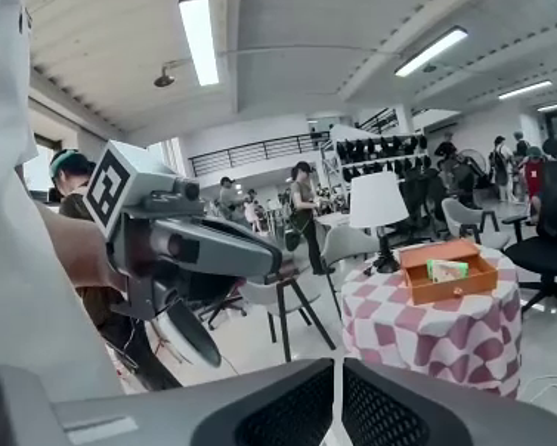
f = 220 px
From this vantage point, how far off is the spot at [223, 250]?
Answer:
17 centimeters
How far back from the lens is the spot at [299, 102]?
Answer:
390 centimeters
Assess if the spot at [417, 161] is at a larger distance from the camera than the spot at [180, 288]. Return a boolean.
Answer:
True
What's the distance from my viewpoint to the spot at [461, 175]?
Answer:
314 centimeters
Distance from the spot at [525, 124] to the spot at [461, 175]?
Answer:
270 centimeters
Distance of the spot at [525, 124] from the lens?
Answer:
300 centimeters
